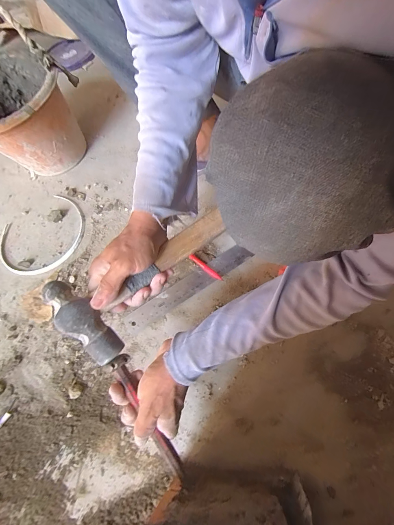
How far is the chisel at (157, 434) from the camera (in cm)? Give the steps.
Opposite edges: (116, 357), (183, 478)
True size ≈ 17.0 cm
Size in the image = √((183 - 116)² + (478 - 357)²) = 138 px
Focal length ≈ 240 px
Depth = focal length × true size / size in the image = 240 × 17.0 / 138 = 29.6 cm
